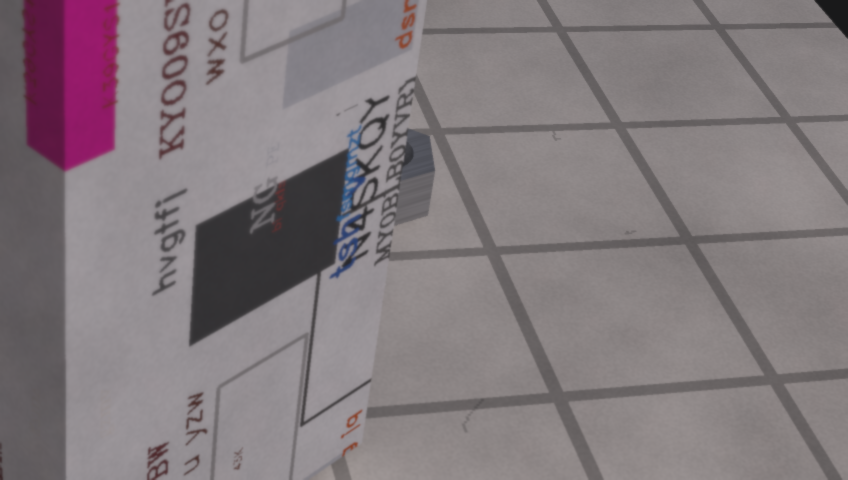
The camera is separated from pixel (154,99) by 226 mm.
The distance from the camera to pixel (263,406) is 290 mm.
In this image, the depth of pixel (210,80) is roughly 234 mm.
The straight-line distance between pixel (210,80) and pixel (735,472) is 157 mm.
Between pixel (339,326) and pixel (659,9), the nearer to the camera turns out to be pixel (339,326).
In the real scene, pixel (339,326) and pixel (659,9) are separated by 234 mm, point to point.
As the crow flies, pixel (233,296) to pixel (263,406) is 32 mm.
